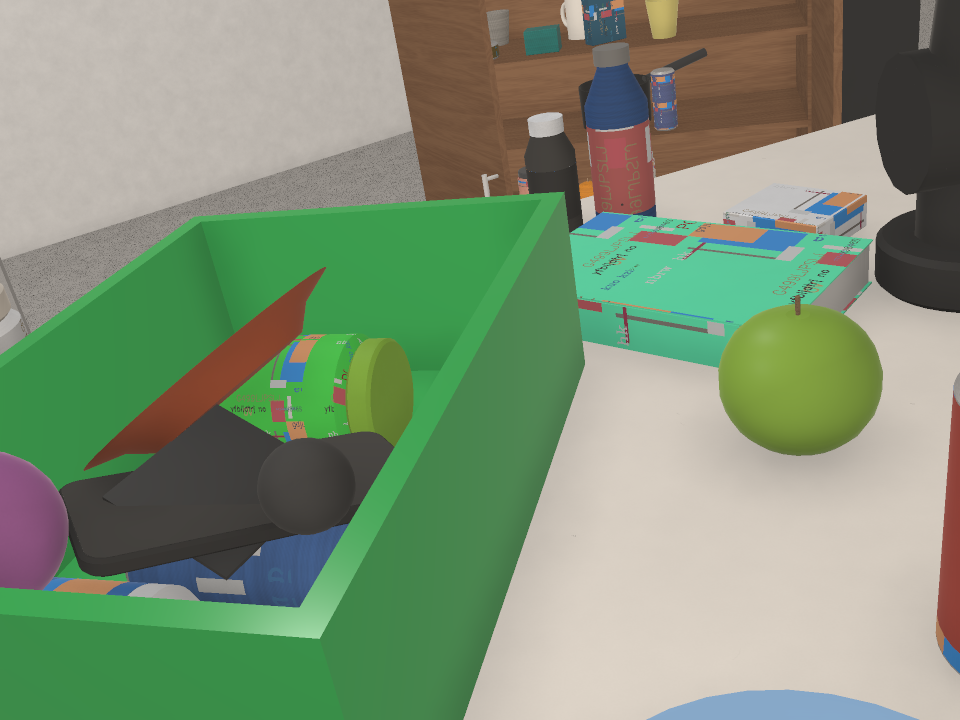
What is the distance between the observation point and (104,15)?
355.6 centimetres

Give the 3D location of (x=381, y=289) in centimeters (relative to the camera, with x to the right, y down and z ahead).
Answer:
(-6.5, -4.7, 65.2)

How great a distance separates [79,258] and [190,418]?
333.5 cm

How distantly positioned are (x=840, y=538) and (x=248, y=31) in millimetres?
3819

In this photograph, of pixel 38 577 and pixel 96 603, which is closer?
pixel 96 603

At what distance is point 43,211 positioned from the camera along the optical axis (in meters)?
3.64

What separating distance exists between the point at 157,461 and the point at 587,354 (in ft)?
1.04

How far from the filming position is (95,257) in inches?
136.43

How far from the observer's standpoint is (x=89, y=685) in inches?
12.57

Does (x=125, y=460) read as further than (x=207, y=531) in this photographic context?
Yes

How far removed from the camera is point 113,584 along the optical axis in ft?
1.39

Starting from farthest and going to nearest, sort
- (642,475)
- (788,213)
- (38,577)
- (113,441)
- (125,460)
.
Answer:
(788,213) → (125,460) → (642,475) → (113,441) → (38,577)

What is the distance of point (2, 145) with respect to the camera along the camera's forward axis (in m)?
3.50

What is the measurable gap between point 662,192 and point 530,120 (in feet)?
0.55

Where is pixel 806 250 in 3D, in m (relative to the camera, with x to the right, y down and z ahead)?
(0.226, -0.076, 0.679)

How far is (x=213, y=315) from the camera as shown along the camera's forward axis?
0.68m

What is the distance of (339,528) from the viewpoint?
43.7 cm
